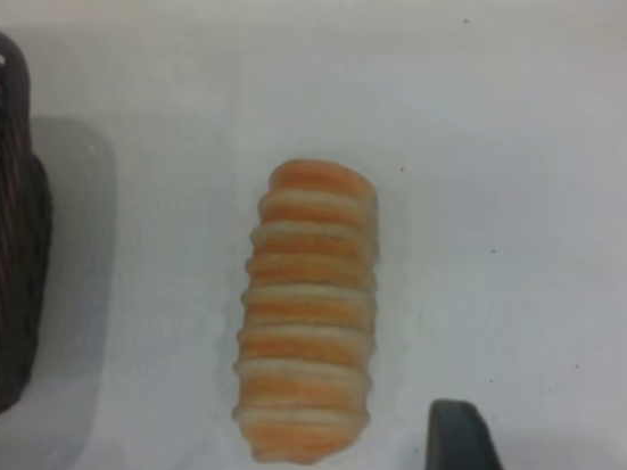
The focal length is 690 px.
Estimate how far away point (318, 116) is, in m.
0.384
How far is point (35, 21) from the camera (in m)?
0.418
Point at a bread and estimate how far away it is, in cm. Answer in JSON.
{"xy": [310, 310], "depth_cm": 30.8}
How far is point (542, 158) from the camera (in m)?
0.366
